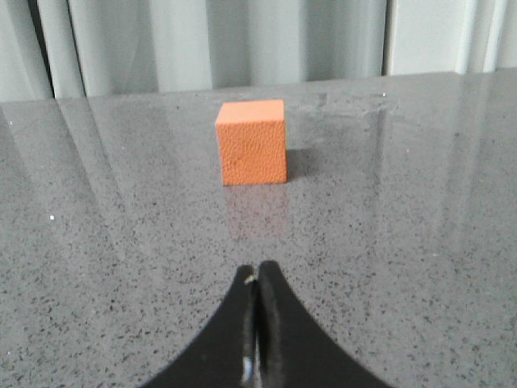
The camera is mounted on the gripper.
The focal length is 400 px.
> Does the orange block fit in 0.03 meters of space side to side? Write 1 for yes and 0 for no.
0
